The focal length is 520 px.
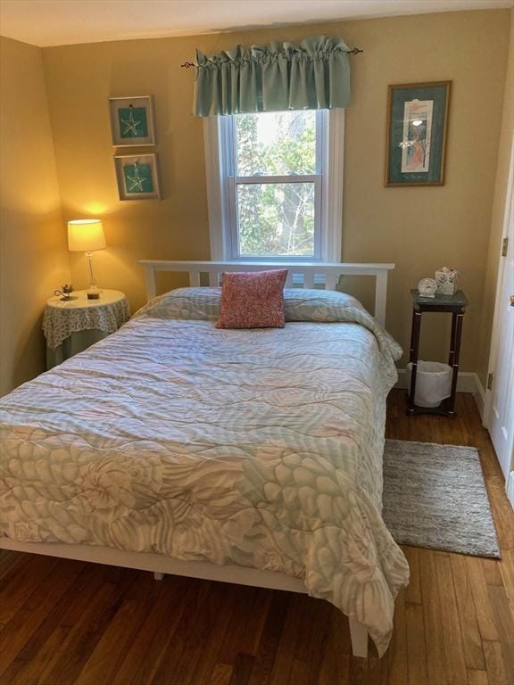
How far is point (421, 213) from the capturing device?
130 inches

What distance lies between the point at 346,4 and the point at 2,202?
7.71 ft

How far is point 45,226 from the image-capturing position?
12.3 feet

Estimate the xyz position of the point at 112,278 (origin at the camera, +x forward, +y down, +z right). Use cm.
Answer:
(395, -48, -109)

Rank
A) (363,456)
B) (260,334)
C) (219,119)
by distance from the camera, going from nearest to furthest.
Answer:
(363,456) < (260,334) < (219,119)

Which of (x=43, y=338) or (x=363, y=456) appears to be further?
(x=43, y=338)

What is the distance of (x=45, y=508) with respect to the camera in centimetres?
173

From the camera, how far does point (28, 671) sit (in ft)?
5.35

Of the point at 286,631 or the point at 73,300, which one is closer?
the point at 286,631

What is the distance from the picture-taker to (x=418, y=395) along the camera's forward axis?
326 cm

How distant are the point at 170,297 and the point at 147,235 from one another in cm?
71

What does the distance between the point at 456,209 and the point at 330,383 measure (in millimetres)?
1778

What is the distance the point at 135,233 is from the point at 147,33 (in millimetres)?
1272

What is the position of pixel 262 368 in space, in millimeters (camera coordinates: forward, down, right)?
(2361, 119, 26)

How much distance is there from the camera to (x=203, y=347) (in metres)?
2.69

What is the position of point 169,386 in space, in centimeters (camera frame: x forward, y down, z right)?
(220, 19, -37)

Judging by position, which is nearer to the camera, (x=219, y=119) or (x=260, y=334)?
(x=260, y=334)

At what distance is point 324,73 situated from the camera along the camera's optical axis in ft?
10.3

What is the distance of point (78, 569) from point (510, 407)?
2052mm

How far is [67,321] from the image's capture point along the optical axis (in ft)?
11.6

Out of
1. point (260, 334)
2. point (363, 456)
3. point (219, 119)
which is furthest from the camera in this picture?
point (219, 119)

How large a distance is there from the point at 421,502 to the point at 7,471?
1.74 meters

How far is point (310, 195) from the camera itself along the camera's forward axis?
3.51 metres
